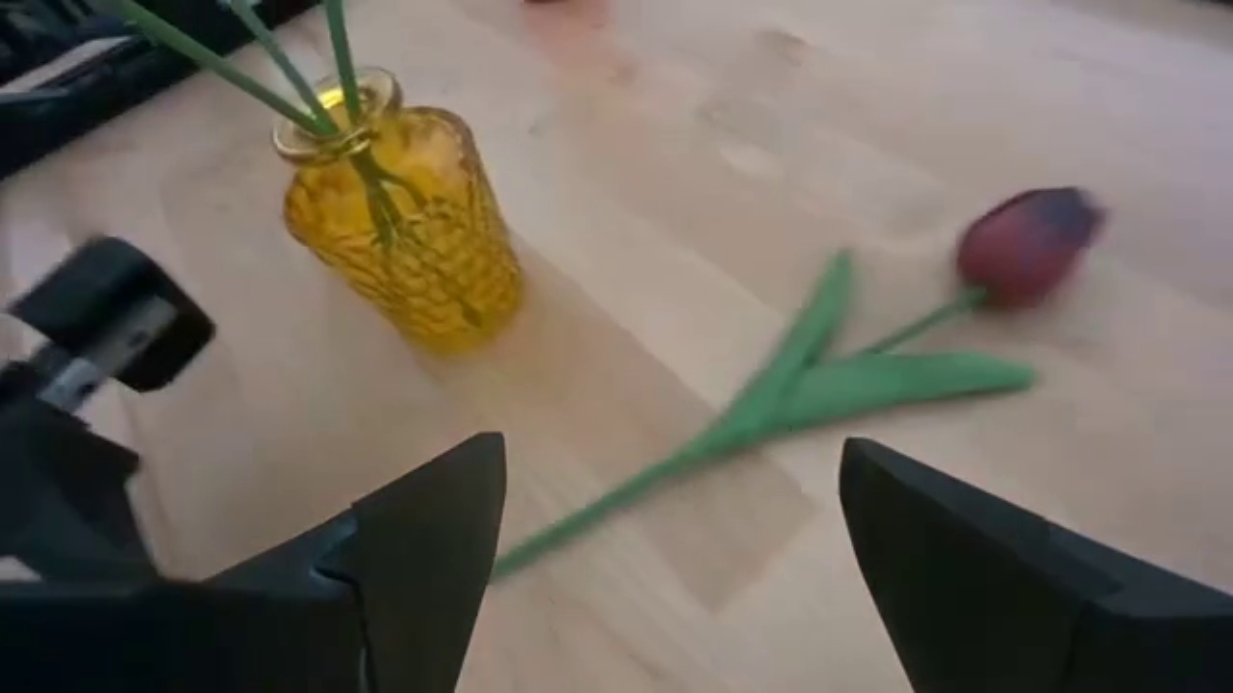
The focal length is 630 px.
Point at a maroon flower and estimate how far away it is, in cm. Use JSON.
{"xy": [1025, 241], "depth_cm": 20.3}
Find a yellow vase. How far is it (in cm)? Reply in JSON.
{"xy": [392, 210], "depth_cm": 20.7}
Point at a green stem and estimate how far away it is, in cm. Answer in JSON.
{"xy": [966, 301], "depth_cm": 22.4}
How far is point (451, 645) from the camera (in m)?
0.081
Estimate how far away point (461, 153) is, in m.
0.219
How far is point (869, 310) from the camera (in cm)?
23.3
